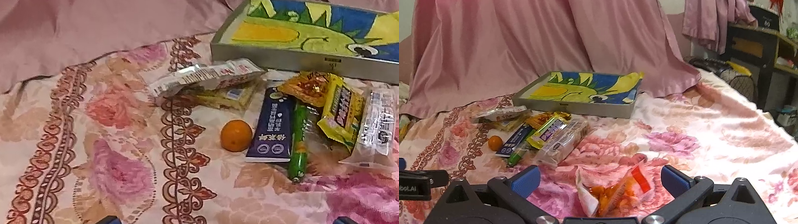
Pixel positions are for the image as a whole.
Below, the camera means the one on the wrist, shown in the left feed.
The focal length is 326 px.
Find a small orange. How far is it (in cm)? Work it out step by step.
Position in the image: (236, 134)
Edge pixels: (219, 136), (253, 136)
Span in pixels = 253 - 219 = 34 px
Physical span: about 3.5 cm
Depth = focal length * physical span / span in pixels = 326 * 3.5 / 34 = 33.6 cm
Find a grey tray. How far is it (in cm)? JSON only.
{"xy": [325, 64], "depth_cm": 43.4}
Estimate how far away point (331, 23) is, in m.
0.594
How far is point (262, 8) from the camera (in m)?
0.636
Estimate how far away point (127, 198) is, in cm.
28.5
